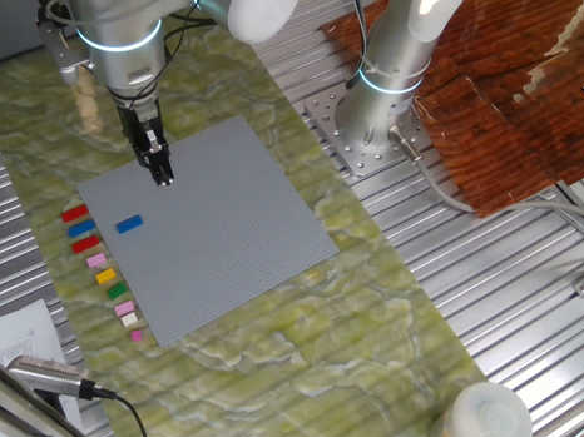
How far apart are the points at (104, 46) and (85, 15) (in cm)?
5.4
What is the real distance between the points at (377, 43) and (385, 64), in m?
0.041
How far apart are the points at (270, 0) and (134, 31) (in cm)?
16.1
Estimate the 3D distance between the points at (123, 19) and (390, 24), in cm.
51.1
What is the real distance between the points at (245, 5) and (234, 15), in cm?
1.7
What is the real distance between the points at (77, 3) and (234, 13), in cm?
17.3
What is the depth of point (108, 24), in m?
0.641
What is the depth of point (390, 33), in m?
0.978
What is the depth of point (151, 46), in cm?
70.0
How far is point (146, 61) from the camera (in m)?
0.711
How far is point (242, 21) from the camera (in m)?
0.621
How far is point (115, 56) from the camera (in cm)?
69.1
